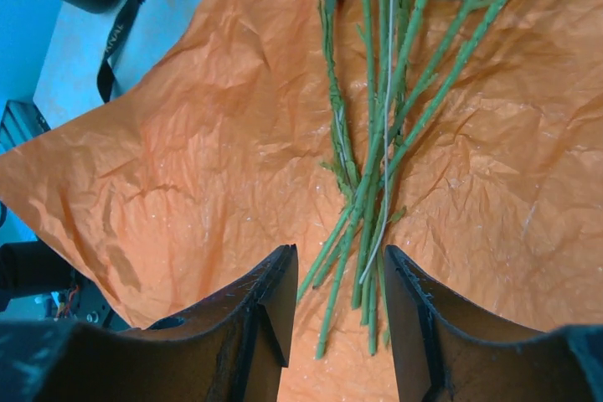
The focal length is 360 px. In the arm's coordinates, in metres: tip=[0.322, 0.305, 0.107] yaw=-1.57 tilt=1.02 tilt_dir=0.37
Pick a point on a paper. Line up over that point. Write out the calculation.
Paper: at (163, 188)
Spot straight below the gripper: (413, 242)
Gap right in the picture ≈ -0.243 m
Gap up in the picture ≈ 0.042 m
Picture right, in the arm's axes = (cos(yaw), sin(yaw)) = (cos(-1.57), sin(-1.57)) = (0.001, -1.000)
Picture up, in the arm's axes = (-sin(yaw), cos(yaw)) = (1.000, 0.001)
Move = gap right × picture right + gap up × picture up = -0.243 × (0.001, -1.000) + 0.042 × (1.000, 0.001) = (0.042, 0.243) m
Goal = tip + move = (0.322, 0.305) + (0.042, 0.243) = (0.364, 0.548) m
Distance to move = √(0.042² + 0.243²) = 0.247 m
Already lined up (within 0.02 m)? 0.247 ≥ 0.02, so no
